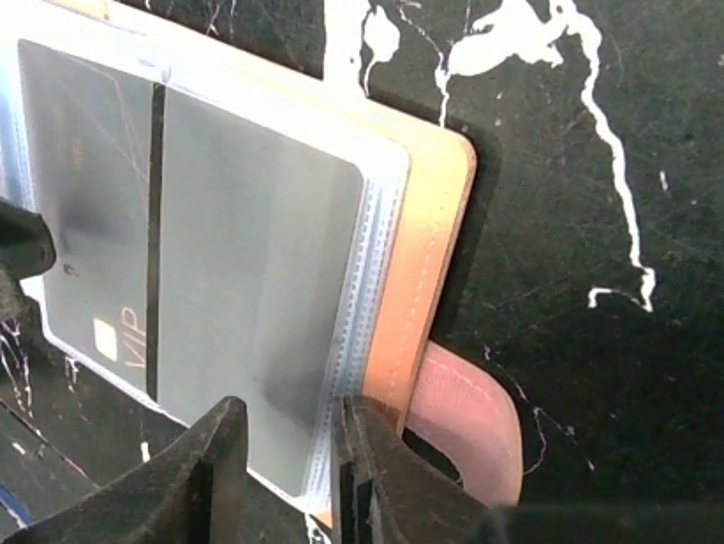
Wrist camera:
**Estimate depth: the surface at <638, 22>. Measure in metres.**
approximately 0.099 m

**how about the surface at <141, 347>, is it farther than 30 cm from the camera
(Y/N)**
N

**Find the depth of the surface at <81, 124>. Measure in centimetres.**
approximately 17.3 cm

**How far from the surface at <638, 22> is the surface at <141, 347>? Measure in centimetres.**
approximately 14.0 cm

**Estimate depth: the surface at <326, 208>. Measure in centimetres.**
approximately 13.4 cm

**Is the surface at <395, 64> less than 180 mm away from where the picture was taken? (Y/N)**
Y

